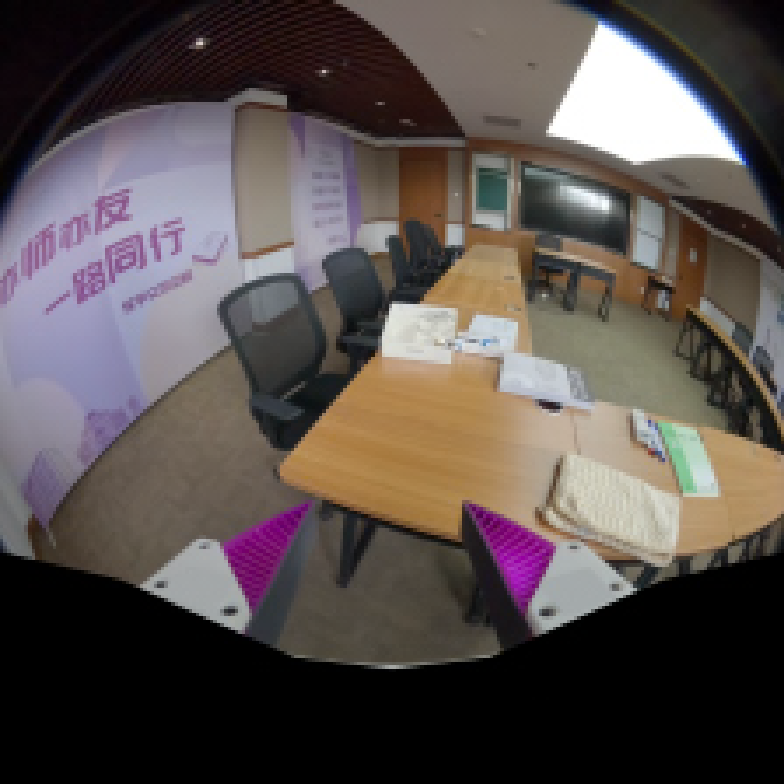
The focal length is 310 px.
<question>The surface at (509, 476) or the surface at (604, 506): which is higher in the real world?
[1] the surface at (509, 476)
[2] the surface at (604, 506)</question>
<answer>2</answer>
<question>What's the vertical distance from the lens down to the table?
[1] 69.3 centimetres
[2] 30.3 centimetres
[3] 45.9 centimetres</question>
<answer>3</answer>
